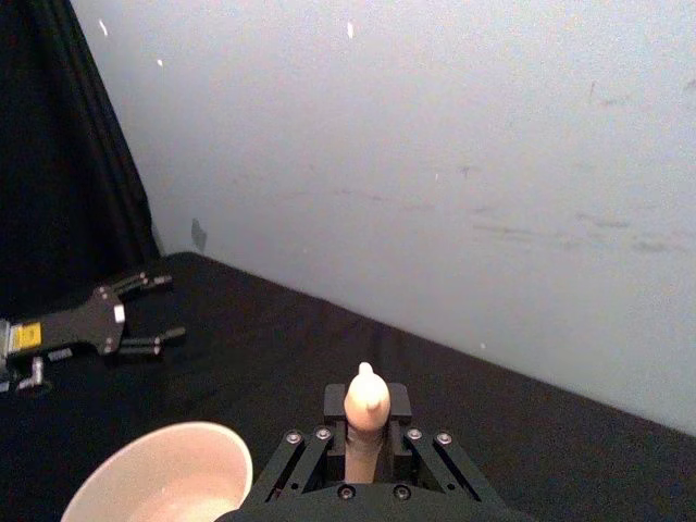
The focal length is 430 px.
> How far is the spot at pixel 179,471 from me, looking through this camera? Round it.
14 in
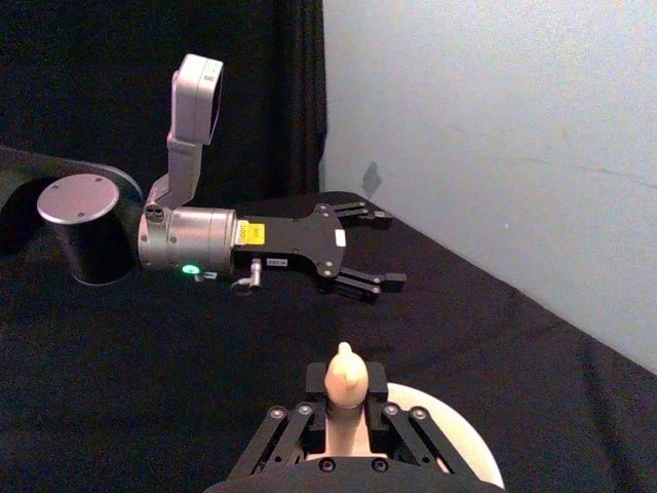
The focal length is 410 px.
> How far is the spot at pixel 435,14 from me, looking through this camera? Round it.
23 in
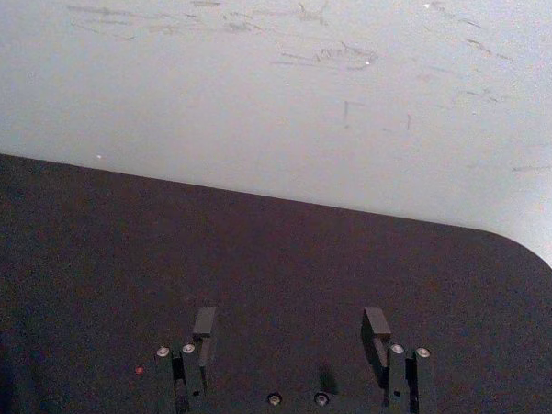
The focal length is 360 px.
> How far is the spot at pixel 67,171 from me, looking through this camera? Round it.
15 in
